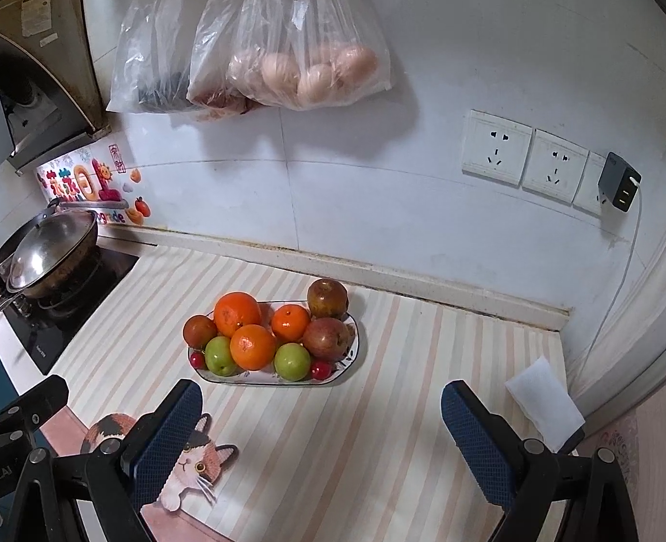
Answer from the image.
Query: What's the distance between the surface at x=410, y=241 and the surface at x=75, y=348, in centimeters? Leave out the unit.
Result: 72.0
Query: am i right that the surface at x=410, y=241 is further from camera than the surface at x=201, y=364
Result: Yes
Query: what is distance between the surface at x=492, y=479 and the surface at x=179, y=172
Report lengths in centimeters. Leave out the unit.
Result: 64.8
